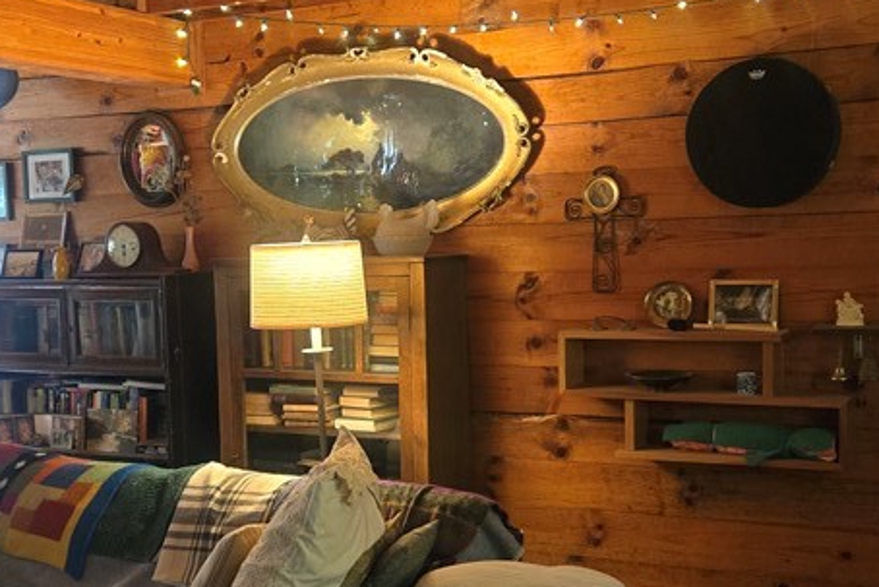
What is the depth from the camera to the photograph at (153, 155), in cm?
484.6
